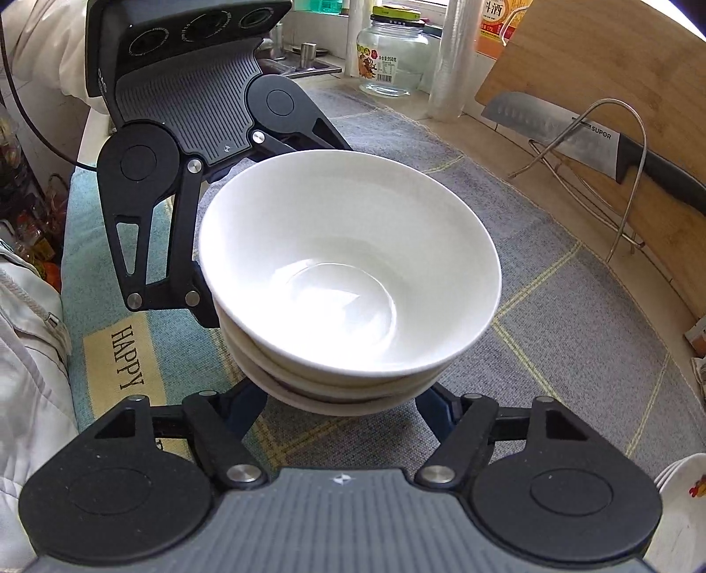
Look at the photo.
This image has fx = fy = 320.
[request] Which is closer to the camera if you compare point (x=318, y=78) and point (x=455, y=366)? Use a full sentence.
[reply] Between point (x=318, y=78) and point (x=455, y=366), the one more in the foreground is point (x=455, y=366).
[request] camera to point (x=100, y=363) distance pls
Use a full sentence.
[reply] The depth of point (x=100, y=363) is 6.6 inches.
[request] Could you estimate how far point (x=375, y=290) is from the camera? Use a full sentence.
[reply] The estimated depth of point (x=375, y=290) from the camera is 5.5 inches.
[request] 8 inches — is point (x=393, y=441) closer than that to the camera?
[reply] yes
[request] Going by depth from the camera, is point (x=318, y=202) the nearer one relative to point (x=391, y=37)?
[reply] yes
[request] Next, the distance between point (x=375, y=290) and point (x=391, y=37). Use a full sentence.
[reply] A string stretched from point (x=375, y=290) to point (x=391, y=37) would measure 17.1 inches.
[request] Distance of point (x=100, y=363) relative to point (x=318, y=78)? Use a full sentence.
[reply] In the real scene, point (x=318, y=78) and point (x=100, y=363) are separated by 21.3 inches, point to point.
